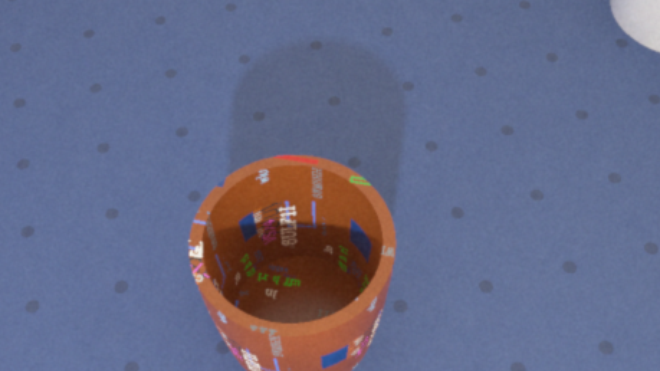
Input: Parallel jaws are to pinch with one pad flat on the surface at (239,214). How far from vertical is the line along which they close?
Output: 88°
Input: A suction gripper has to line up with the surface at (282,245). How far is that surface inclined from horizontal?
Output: 85°
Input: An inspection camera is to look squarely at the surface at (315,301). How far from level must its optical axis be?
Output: 90°
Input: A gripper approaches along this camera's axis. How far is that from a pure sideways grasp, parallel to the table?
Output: 57°
